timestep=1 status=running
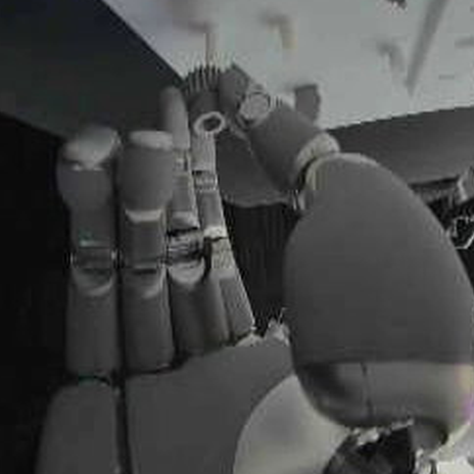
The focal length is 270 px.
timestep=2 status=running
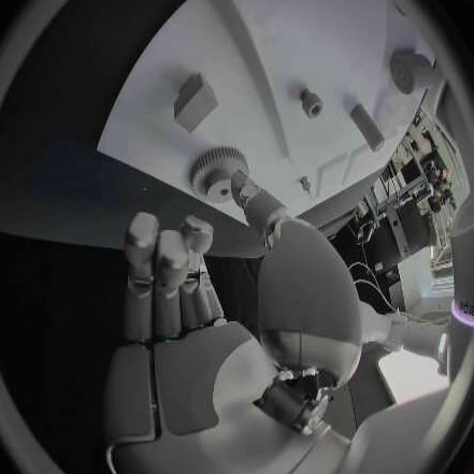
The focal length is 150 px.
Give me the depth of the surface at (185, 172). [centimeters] It's 13.1 cm away.
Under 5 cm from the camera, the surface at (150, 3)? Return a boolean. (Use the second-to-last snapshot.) False
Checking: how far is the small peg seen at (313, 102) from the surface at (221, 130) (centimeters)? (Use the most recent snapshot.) roughly 7.1 cm
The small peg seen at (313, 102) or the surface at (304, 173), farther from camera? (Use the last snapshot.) The surface at (304, 173).
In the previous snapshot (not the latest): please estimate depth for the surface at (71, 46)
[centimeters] Close to 12.6 cm.
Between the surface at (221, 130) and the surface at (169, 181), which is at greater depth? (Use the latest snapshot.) I'd go with the surface at (169, 181).
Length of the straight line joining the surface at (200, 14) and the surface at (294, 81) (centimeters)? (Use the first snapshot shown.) 8.4 cm or so.
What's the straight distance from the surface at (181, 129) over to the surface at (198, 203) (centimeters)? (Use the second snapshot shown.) Best guess: 10.1 cm.
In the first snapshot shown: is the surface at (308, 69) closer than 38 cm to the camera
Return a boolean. True
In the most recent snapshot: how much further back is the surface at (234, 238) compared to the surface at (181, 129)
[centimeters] About 28.3 cm further away.
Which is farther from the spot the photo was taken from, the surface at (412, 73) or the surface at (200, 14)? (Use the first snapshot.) It's the surface at (412, 73).
